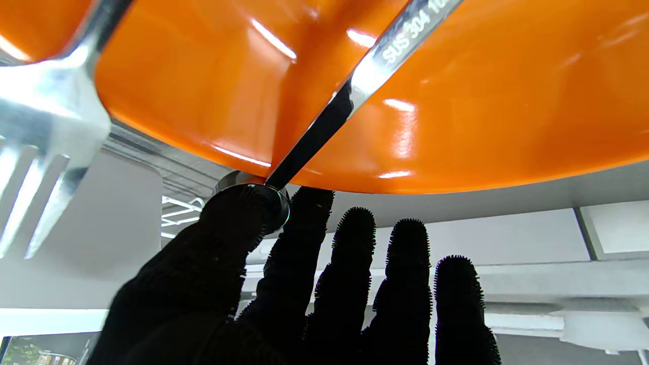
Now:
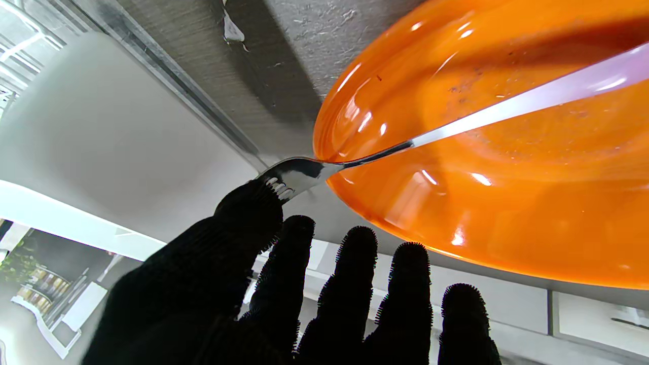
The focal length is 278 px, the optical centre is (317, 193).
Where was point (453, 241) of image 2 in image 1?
[414, 171]
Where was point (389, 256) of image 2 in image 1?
[387, 231]
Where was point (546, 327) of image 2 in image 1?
[587, 252]
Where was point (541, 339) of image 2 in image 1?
[586, 268]
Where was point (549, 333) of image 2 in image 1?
[593, 258]
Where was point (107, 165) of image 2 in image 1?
out of view
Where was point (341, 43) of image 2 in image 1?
out of view
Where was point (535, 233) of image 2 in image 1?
[534, 111]
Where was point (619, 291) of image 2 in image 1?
out of view
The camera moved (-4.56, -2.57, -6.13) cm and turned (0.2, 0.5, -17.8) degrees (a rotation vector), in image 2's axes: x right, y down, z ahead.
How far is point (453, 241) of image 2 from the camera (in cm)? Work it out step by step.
In image 1: (414, 171)
Lens distortion: small
Without the rotation = (414, 171) rotated by (-0.2, -0.5, 17.8) degrees = (413, 202)
Parallax in x = 413 - 453 = -40 px
Pixels from centre = 413 - 317 = 96 px
Depth = (focal length · move right - pixels from centre · move ahead) / parallax = (278 · (-4.56) - 96 · (-6.13)) / (-40) = (-1267.68 - (-588.48)) / (-40) = -679.2 / (-40) = 17.0 cm
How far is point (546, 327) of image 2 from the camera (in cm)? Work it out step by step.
In image 1: (587, 252)
Lens distortion: small
Without the rotation = (587, 252) rotated by (-0.2, -0.5, 17.8) degrees = (552, 331)
Parallax in x = 552 - 546 = 6 px, too small to triangulate
Depth ≈ 32.3 cm
